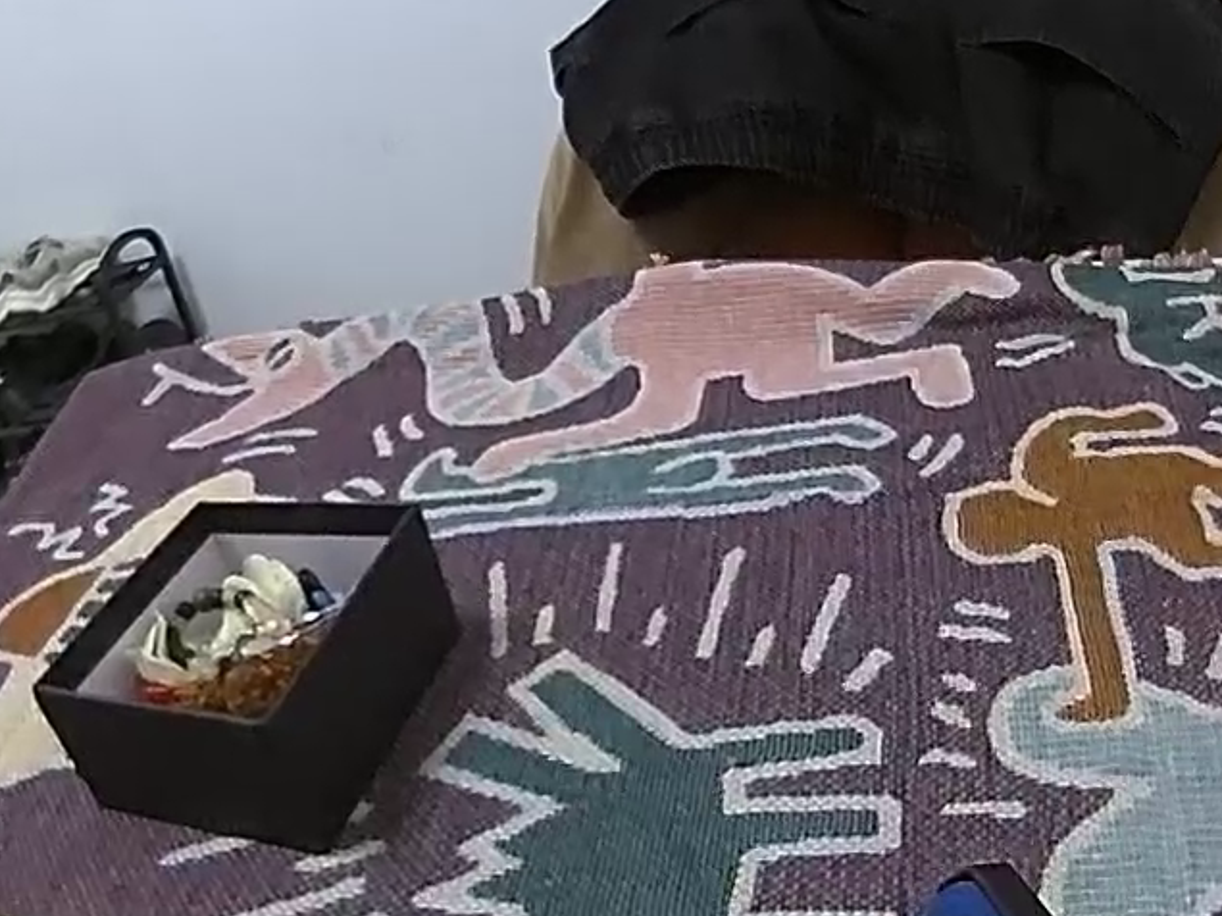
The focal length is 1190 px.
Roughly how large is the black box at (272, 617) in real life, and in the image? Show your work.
Physical size ≈ 13.5 cm
Edge pixels: (155, 818), (337, 507)
Size in the image = √((337 - 155)² + (818 - 507)²) = 360 px
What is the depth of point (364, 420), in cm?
62.9
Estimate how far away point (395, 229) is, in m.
2.001
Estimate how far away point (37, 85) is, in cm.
197.1
